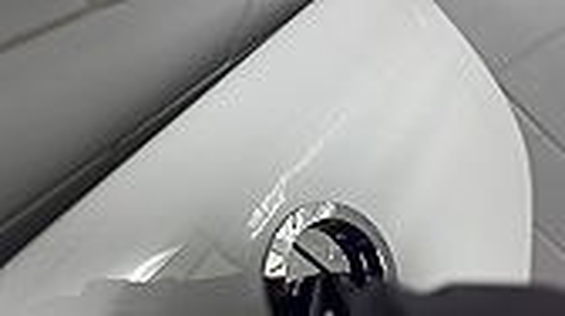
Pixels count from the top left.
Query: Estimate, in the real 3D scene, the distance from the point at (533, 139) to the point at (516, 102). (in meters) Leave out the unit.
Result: 0.043
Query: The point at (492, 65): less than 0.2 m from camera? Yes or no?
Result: No
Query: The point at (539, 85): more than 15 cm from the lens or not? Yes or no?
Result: Yes
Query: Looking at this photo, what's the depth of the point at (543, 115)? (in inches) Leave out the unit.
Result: 11.0
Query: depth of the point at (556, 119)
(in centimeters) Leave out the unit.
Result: 27.4
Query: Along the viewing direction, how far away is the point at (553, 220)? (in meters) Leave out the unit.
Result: 0.334
